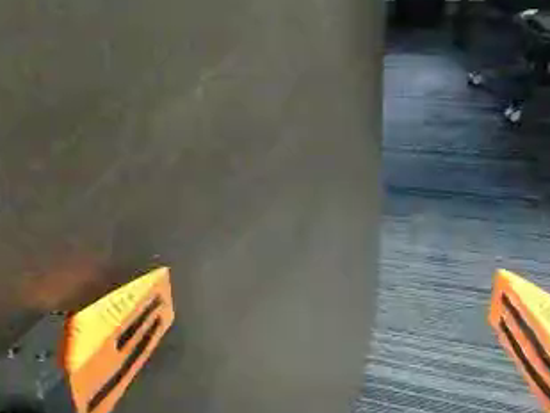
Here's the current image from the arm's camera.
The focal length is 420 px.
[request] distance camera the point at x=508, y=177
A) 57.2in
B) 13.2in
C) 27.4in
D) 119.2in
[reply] A
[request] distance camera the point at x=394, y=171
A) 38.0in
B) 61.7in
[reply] B
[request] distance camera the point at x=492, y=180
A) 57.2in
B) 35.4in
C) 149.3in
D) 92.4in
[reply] A
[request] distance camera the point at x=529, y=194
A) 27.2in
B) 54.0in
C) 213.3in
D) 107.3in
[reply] B
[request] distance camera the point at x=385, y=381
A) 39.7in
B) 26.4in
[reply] A
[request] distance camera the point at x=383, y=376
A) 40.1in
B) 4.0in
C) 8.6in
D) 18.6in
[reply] A
